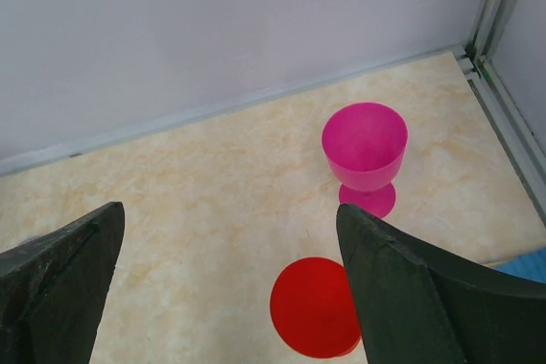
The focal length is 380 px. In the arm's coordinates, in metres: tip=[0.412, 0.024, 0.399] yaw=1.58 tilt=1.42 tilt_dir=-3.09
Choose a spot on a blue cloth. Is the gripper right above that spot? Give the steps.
Blue cloth: pixel (529, 266)
Where the gripper would land: (308, 305)
Gap right in the image ≈ 0.229 m
Gap up in the image ≈ 0.051 m
Image right, in the arm's axes = (cos(yaw), sin(yaw)) = (cos(1.58), sin(1.58)) = (-0.009, 1.000)
Image up, in the arm's axes = (-sin(yaw), cos(yaw)) = (-1.000, -0.009)
Move = gap right * image right + gap up * image up = 0.229 * (-0.009, 1.000) + 0.051 * (-1.000, -0.009) = (-0.053, 0.229) m
New position = tip + move = (0.412, 0.024) + (-0.053, 0.229) = (0.359, 0.253) m
Distance to move = sqrt((-0.053)^2 + 0.229^2) = 0.235 m
Lined up (within 0.02 m)? 0.235 >= 0.02, so no
